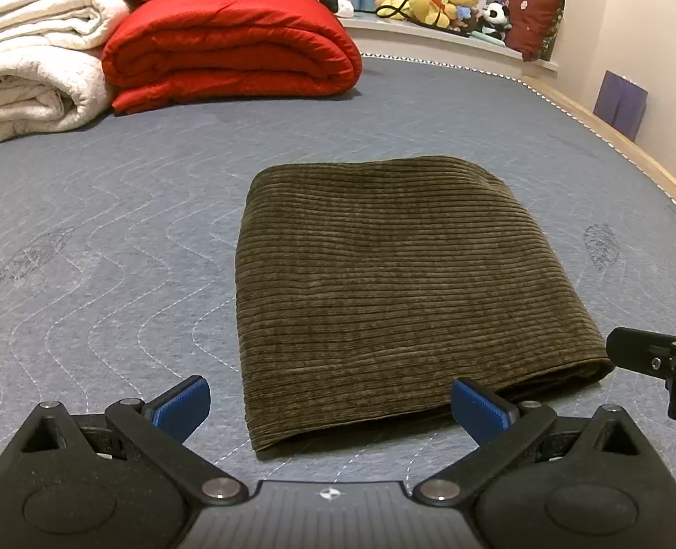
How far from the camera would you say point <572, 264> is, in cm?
Approximately 43.2 cm
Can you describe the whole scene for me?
A folded, dark olive-brown ribbed cloth lies on a grey quilted surface, in front of a black gripper with blue pads. Behind it are a rolled or folded red puffy quilt and some whitish bedding. Along the back there is a ledge with plush toys, including a panda, and a purple object leans against the wall on the right.
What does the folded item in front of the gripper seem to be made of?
It seems to be made of a ribbed fabric like corduroy.
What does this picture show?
It shows a black gripper with blue pads facing a folded olive-brown ribbed cloth on a grey quilted surface, with bedding and plush toys in the background.
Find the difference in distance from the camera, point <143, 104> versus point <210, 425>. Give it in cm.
Approximately 45.7 cm
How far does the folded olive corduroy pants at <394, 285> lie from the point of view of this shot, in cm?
Approximately 28.8 cm
